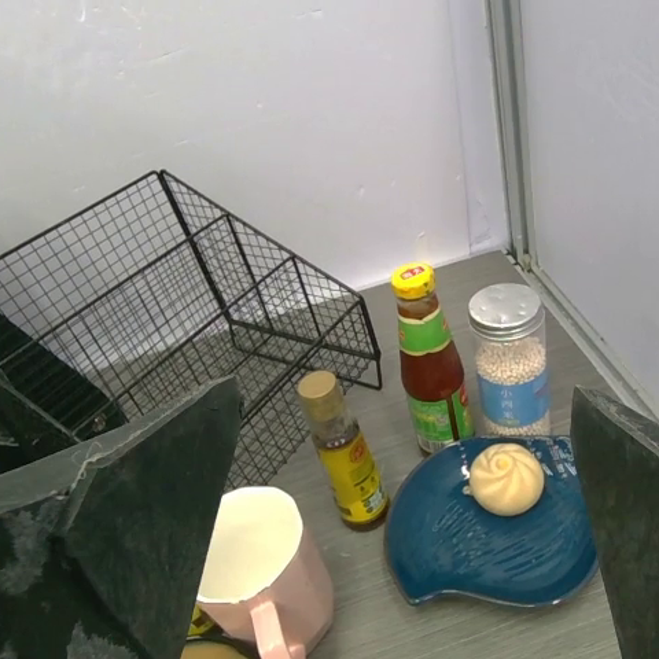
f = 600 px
**If the image is split into two equal columns numbered 0 and 1 from the left, which holds the sauce bottle at 429,356, column 1 or column 0?**
Column 1.

**To tap the small bottle at 339,442 on the edge farthest from the gripper, which edge should the gripper aim for, left or right as seen by the camera?**
Left.

**Sweeping your eyes across from the left edge, would the sauce bottle at 429,356 be seen before or after the midpoint?**
After.

**If I widen the canvas only on the side where the small bottle at 339,442 lies relative to the gripper, do I extend the left or right edge?**
Left.

